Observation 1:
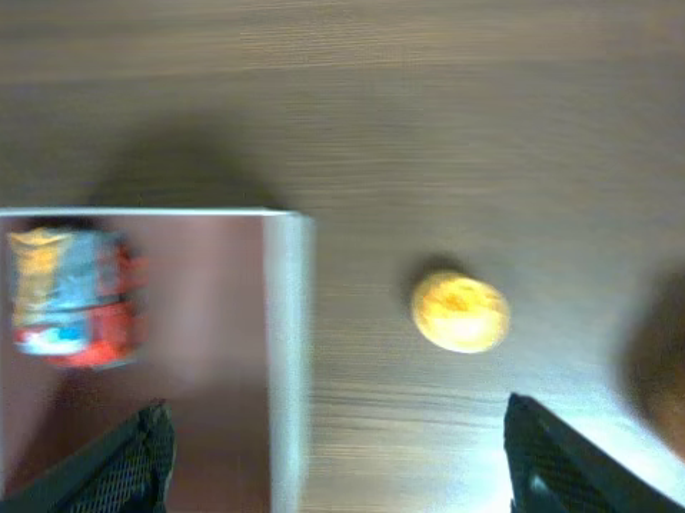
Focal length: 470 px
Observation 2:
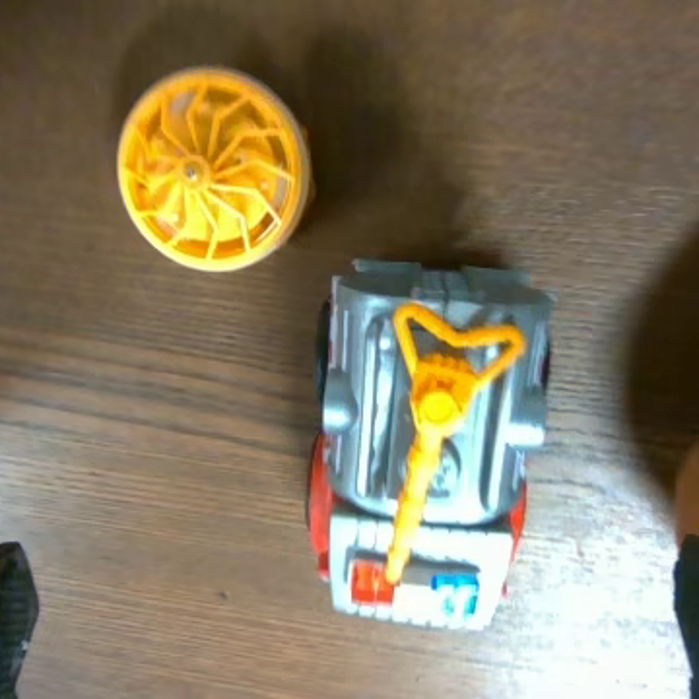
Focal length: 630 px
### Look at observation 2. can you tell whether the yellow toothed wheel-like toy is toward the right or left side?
Left.

